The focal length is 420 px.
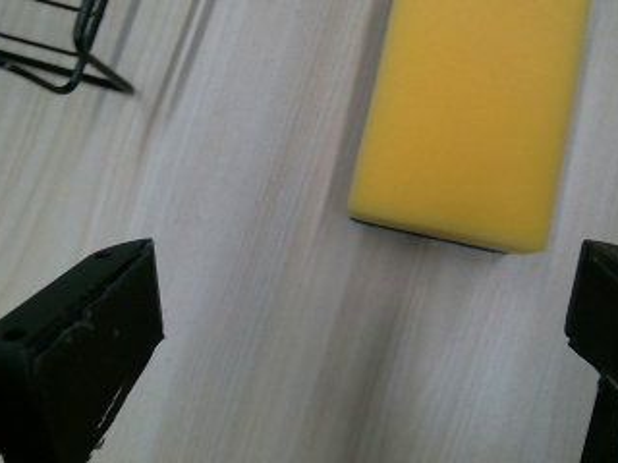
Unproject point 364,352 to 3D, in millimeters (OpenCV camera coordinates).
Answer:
(23, 50, 171)

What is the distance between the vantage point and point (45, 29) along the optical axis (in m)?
0.21

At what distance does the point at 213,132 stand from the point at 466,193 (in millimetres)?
113

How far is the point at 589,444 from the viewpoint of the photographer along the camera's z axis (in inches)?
6.22

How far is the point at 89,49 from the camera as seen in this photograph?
16.4cm

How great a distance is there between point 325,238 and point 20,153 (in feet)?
0.49

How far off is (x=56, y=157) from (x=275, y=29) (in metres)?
0.12

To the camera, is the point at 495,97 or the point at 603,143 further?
the point at 603,143

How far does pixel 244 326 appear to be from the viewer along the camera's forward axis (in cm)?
17.8

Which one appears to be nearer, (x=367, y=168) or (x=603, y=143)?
(x=367, y=168)

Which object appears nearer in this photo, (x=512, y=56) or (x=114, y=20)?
(x=512, y=56)

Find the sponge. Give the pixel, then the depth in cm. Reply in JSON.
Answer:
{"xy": [474, 116], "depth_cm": 13.9}

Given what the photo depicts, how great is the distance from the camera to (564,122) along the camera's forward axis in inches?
5.41

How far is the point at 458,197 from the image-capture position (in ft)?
0.45

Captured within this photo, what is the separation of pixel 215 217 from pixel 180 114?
0.166ft

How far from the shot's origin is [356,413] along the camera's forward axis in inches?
6.64

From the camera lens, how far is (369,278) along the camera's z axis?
0.571ft

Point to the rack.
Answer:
[70, 58]

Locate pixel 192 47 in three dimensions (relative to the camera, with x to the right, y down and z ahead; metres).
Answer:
(-0.054, -0.086, 0.196)
